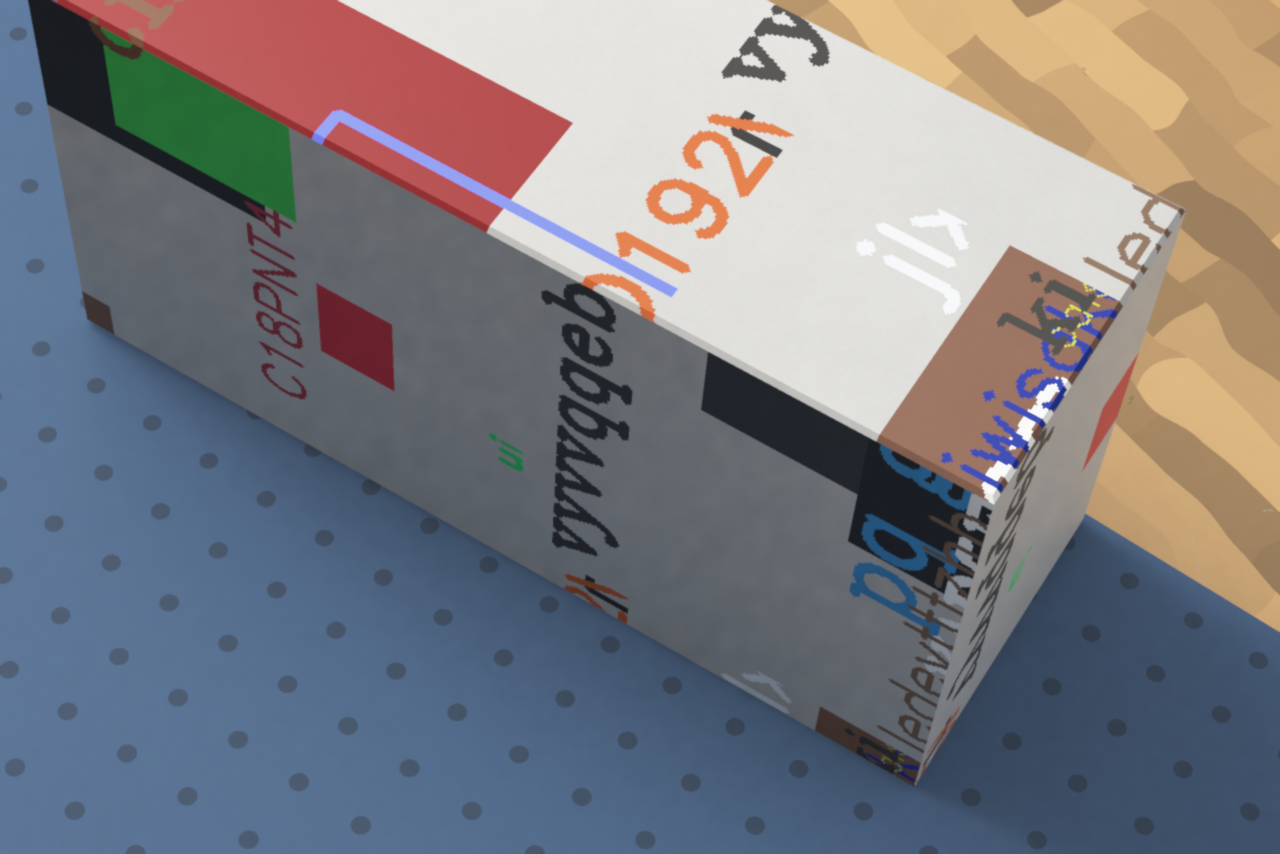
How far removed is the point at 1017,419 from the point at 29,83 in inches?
9.04

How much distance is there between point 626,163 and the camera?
1.502 feet

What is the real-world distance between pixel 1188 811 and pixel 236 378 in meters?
0.179

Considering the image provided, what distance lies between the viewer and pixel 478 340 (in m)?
0.476

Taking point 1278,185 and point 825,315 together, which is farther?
point 1278,185

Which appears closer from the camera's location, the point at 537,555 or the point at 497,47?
the point at 497,47

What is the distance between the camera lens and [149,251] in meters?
0.515

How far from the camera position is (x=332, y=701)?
0.511 m

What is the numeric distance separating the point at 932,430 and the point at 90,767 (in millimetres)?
158

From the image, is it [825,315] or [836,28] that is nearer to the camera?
[825,315]

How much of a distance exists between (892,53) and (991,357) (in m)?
0.162

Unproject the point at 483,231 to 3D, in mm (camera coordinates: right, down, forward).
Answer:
(-23, -29, 451)

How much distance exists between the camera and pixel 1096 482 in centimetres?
54.2

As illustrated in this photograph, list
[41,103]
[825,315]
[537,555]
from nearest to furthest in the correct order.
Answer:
[825,315]
[537,555]
[41,103]

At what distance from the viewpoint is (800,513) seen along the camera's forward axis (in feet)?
1.513

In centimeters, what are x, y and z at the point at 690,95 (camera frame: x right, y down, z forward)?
(0.8, -5.1, 46.6)

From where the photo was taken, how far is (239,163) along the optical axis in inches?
18.74

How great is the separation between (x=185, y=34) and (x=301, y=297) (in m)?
0.051

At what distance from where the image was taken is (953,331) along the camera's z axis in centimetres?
44.4

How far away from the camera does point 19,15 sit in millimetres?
586

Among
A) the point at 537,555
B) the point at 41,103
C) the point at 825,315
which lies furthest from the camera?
the point at 41,103

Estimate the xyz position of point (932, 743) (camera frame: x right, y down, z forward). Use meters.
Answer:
(0.048, 0.052, 0.500)

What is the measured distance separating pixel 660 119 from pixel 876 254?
4.0cm
